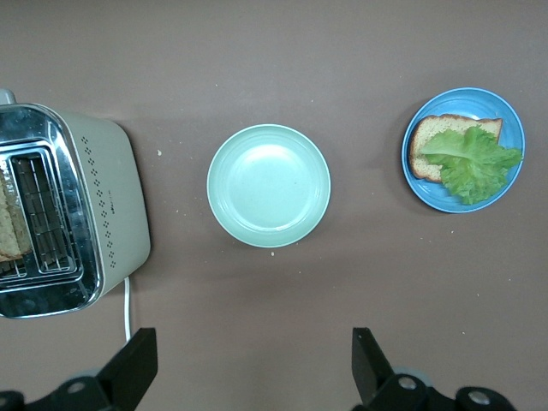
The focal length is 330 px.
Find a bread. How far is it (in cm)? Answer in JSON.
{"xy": [432, 124], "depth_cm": 52.3}
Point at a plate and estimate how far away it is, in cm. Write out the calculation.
Location: (269, 183)
Edge pixels: (207, 185), (330, 185)
Size in the image = 330 - 207 = 123 px
True size ≈ 19.7 cm
Depth = focal length × true size / size in the image = 330 × 19.7 / 123 = 52.9 cm
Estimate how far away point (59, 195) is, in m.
0.372
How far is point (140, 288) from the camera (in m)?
0.582
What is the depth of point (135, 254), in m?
0.497
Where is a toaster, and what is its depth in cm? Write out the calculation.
Location: (71, 184)
Edge pixels: (74, 113), (74, 311)
Size in the image = 311 - 113 = 198 px
True size ≈ 24.1 cm
Depth = focal length × true size / size in the image = 330 × 24.1 / 198 = 40.2 cm
